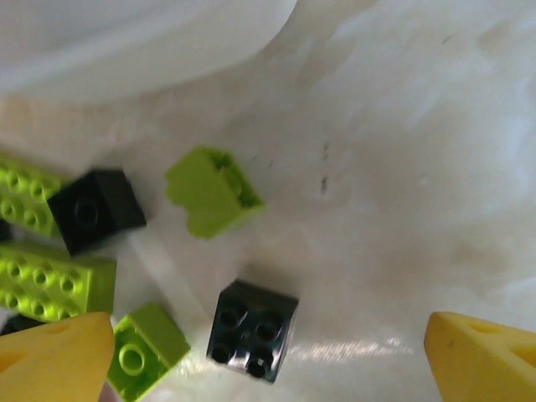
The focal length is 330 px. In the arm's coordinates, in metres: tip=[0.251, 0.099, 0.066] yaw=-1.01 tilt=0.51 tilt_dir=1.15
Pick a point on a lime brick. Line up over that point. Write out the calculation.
Lime brick: at (27, 184)
Spot straight below the gripper: (306, 279)
Gap right in the image ≈ -0.142 m
Gap up in the image ≈ 0.043 m
Image right, in the arm's axes = (cos(yaw), sin(yaw)) = (cos(-1.01), sin(-1.01)) = (0.532, -0.847)
Image up, in the arm's axes = (-sin(yaw), cos(yaw)) = (0.847, 0.532)
Move = gap right × image right + gap up × image up = -0.142 × (0.532, -0.847) + 0.043 × (0.847, 0.532) = (-0.039, 0.143) m
New position = tip + move = (0.251, 0.099) + (-0.039, 0.143) = (0.212, 0.242) m
Length of the move = √((-0.039)² + 0.143²) = 0.148 m
Already lined up (within 0.02 m)? 0.148 ≥ 0.02, so no
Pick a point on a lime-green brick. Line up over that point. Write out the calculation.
Lime-green brick: at (152, 345)
Spot straight below the gripper: (306, 279)
Gap right in the image ≈ -0.062 m
Gap up in the image ≈ -0.028 m
Image right, in the arm's axes = (cos(yaw), sin(yaw)) = (cos(-1.01), sin(-1.01)) = (0.532, -0.847)
Image up, in the arm's axes = (-sin(yaw), cos(yaw)) = (0.847, 0.532)
Move = gap right × image right + gap up × image up = -0.062 × (0.532, -0.847) + (-0.028) × (0.847, 0.532) = (-0.057, 0.038) m
New position = tip + move = (0.251, 0.099) + (-0.057, 0.038) = (0.194, 0.137) m
Length of the move = √((-0.057)² + 0.038²) = 0.069 m
Already lined up (within 0.02 m)? 0.069 ≥ 0.02, so no
